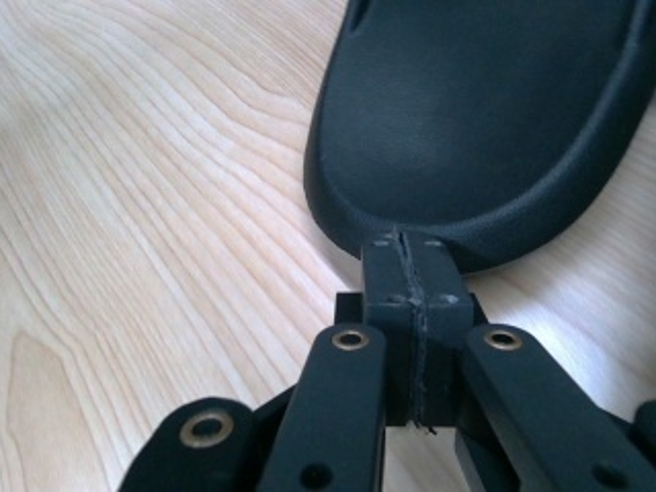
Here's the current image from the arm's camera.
The real-world distance between the spot at <302, 193> and the spot at <206, 89> is approximately 3.2 inches.
The camera sees the spot at <206, 89> at a depth of 7.9 inches.
Relative to the camera, the spot at <464, 107> sits at a depth of 4.7 inches.
Measured from the camera, the closer of the spot at <456, 388> and the spot at <302, 193> is the spot at <456, 388>.
From the viewpoint, the spot at <23, 156> is farther than the spot at <85, 269> by approximately 1.9 inches.
Looking through the camera, the spot at <329, 85> is about 5.9 inches away.
